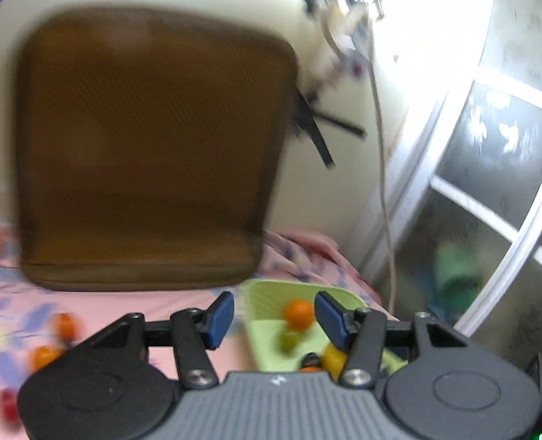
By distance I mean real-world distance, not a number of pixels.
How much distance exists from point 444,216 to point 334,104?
316 mm

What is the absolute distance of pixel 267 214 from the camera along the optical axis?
1.398ft

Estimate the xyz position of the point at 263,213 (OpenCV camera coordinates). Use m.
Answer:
(-0.012, -0.011, 0.420)

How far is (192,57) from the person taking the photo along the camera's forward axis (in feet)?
0.843

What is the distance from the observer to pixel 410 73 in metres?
0.437

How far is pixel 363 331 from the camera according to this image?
0.083 m

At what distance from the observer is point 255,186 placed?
0.387 meters

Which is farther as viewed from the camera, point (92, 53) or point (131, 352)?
point (92, 53)

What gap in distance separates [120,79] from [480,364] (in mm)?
351

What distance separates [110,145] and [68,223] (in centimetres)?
11.9

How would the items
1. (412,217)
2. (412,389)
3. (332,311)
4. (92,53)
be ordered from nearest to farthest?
(412,389) < (332,311) < (92,53) < (412,217)

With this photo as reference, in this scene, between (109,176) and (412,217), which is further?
(412,217)

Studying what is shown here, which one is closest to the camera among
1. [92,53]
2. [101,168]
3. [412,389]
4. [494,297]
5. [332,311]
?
[412,389]

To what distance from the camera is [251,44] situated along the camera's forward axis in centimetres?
27.9

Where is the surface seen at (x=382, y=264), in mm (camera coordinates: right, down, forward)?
(259, 101, 574)

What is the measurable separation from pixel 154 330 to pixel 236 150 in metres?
0.289

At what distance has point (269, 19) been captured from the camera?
283 millimetres

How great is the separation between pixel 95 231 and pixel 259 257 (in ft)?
0.818

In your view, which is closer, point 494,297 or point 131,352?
point 131,352

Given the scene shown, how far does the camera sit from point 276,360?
267 millimetres

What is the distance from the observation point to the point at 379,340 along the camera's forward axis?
76mm

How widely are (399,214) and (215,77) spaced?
46.6cm

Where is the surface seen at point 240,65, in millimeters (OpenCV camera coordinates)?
(-39, -191, 288)
